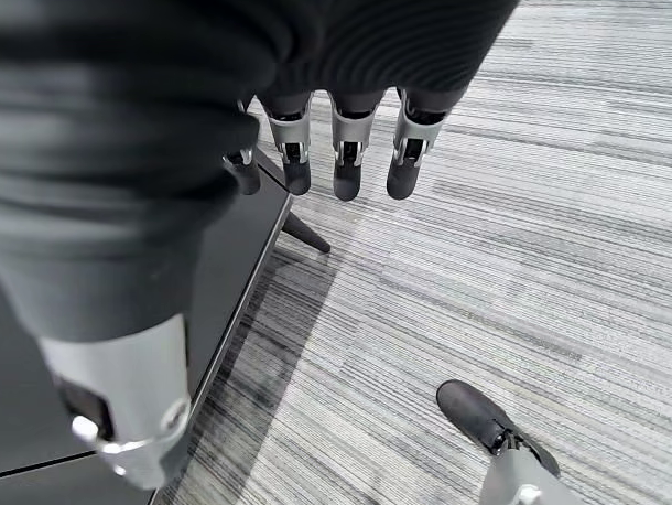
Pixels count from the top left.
please estimate depth for the spot at pixel [40, 390]
Tell me briefly.
Answer:
Estimated at 28.7 centimeters.
I want the one farther from the camera, the spot at pixel [524, 365] or the spot at pixel [165, 384]. Tell me briefly.
Answer:
Farther: the spot at pixel [524, 365]
how far between the spot at pixel [51, 219] and the spot at pixel [165, 384]
Tell me briefly.
Answer:
About 3.8 centimeters apart.
Distance of the spot at pixel [365, 34] from the lens? Tell me briefly.
Answer:
7.4 centimeters, roughly.
